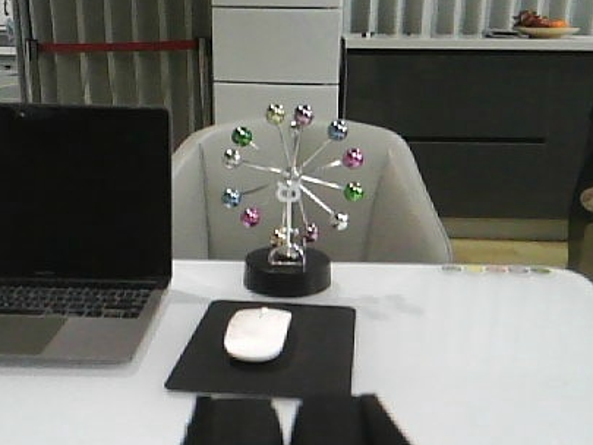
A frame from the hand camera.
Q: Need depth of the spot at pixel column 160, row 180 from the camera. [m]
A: It's about 0.833 m away.
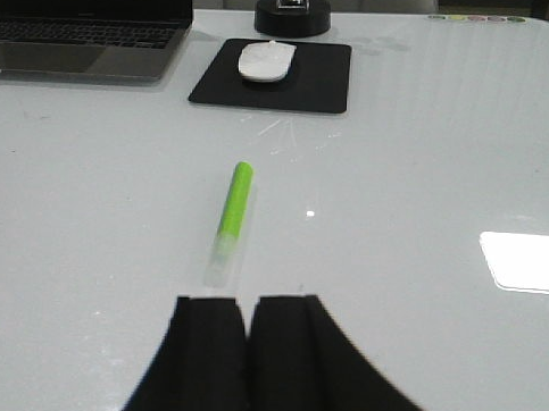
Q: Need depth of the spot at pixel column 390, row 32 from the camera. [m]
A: It's about 0.776 m away.
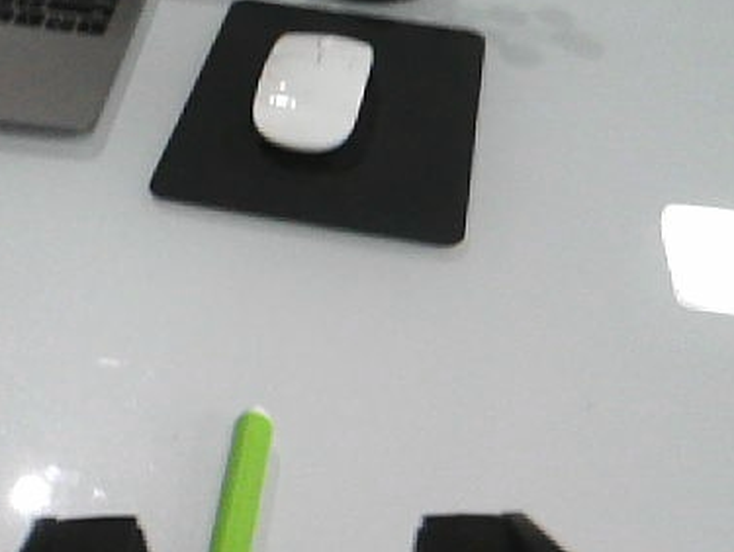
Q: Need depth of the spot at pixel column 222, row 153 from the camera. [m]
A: It's about 0.516 m away.
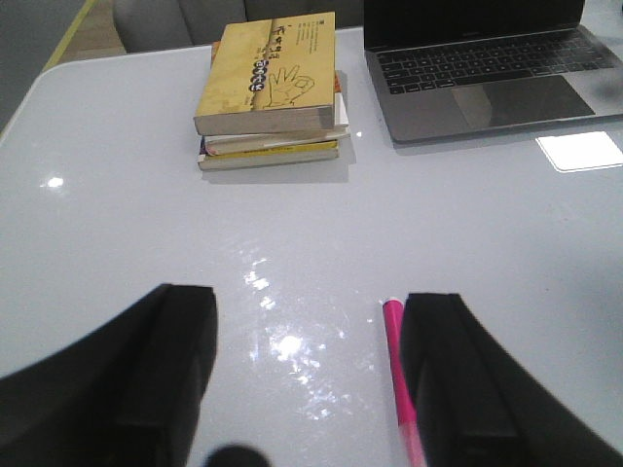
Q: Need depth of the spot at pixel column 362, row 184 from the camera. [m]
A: It's about 0.491 m away.
